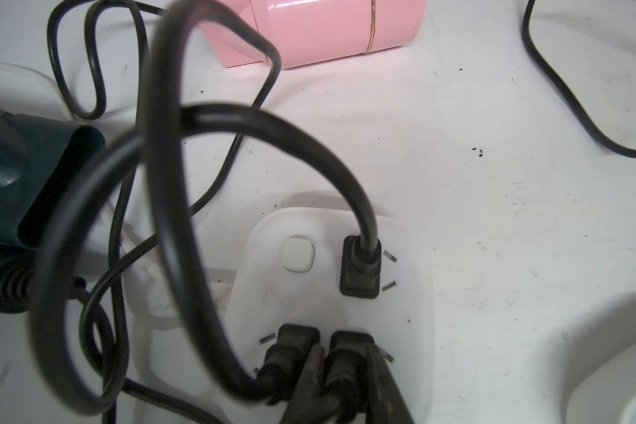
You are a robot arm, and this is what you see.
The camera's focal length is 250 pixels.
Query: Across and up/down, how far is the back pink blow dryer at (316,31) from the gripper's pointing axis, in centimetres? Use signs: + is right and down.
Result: -1.8, -11.7
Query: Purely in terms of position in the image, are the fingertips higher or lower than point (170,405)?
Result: Higher
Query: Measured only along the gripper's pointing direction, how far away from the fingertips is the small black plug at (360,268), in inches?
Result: 1.1
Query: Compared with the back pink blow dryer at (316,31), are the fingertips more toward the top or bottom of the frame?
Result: Bottom
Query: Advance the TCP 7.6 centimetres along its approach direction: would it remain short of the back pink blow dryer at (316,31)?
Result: Yes
